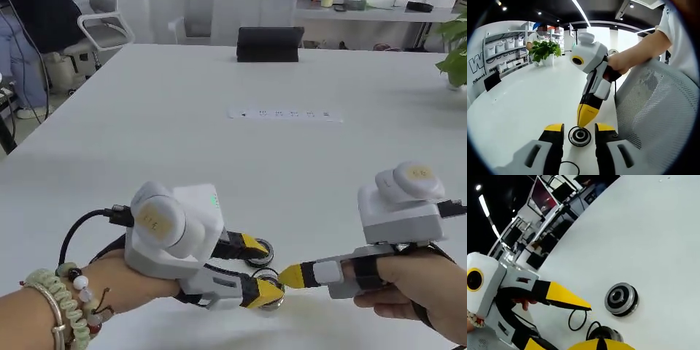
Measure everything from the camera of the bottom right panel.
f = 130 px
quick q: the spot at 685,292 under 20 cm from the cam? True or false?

True

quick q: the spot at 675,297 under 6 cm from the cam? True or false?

False

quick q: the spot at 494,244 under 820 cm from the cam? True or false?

True

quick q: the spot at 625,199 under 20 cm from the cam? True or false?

False

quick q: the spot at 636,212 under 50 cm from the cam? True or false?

True

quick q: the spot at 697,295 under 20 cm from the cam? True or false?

True

